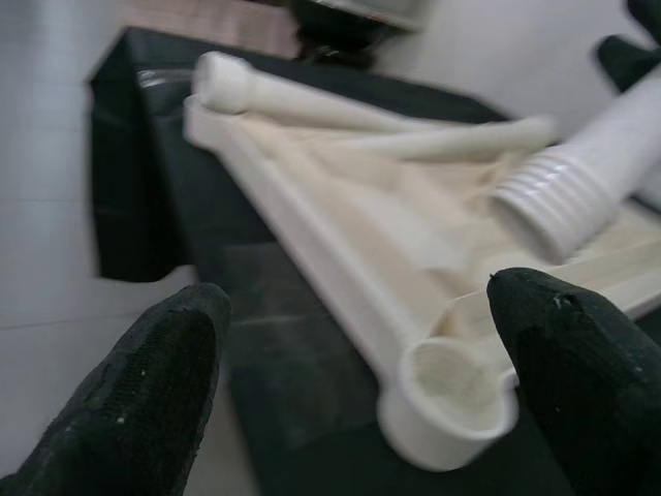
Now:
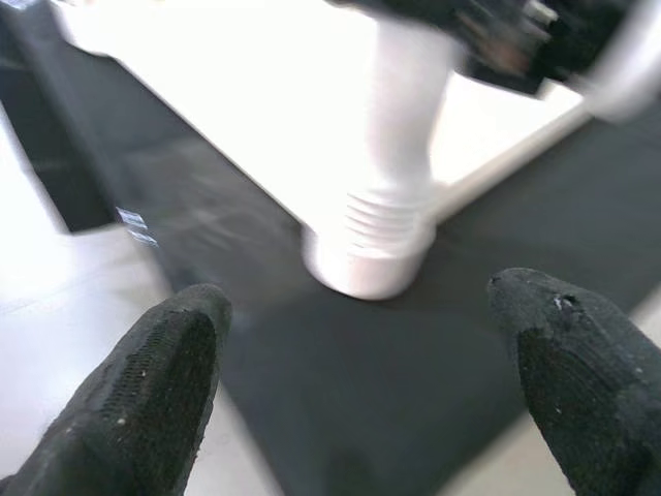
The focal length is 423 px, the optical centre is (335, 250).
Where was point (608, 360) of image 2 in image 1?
on the gripper
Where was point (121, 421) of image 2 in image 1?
on the gripper
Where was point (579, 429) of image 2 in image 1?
on the gripper
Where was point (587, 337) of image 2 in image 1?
on the gripper
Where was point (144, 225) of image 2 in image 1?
hidden
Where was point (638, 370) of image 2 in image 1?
on the gripper
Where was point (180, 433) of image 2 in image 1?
on the gripper
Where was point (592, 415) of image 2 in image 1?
on the gripper
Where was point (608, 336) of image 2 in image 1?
on the gripper
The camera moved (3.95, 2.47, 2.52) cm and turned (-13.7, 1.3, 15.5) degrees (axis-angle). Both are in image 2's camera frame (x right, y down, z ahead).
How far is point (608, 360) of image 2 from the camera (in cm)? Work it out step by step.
In image 1: it moves with the camera, so can't triangulate
Depth ≈ 6.4 cm
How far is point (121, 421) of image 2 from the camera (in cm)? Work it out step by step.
In image 1: it moves with the camera, so can't triangulate
Depth ≈ 5.9 cm
